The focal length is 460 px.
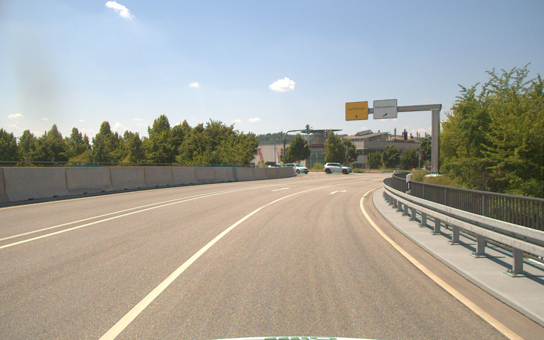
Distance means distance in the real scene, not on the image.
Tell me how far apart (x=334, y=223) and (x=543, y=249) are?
7.60 metres

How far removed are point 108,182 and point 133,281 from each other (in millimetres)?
16946

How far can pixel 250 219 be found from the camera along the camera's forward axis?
1349cm

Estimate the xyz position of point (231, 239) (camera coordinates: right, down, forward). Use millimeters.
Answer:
(-963, 1480, 9775)

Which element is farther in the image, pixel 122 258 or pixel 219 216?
pixel 219 216

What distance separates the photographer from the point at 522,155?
109 feet

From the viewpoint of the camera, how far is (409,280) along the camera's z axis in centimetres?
652

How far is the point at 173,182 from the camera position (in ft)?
94.8

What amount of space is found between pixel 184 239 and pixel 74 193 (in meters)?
11.4

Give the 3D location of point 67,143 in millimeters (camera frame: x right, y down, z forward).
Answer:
(-36301, -3904, 79460)

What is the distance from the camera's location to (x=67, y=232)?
10.2 m

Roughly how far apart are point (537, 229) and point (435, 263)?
7.09ft

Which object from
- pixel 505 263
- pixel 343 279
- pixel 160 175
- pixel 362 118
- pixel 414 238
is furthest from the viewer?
pixel 362 118

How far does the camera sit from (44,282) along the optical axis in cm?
598

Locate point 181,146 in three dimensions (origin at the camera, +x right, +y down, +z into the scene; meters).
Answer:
(-13.82, -2.86, 66.39)

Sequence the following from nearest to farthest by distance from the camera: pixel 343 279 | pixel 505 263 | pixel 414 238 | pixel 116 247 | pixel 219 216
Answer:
pixel 343 279 → pixel 505 263 → pixel 116 247 → pixel 414 238 → pixel 219 216

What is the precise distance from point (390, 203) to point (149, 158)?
52.9 m

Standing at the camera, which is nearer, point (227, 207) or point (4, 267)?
point (4, 267)

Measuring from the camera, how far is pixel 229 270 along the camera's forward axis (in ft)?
22.7

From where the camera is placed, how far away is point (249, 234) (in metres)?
10.6

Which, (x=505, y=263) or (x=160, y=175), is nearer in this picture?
(x=505, y=263)

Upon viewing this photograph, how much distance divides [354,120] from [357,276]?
1864 inches

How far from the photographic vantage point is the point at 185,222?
12.5 meters
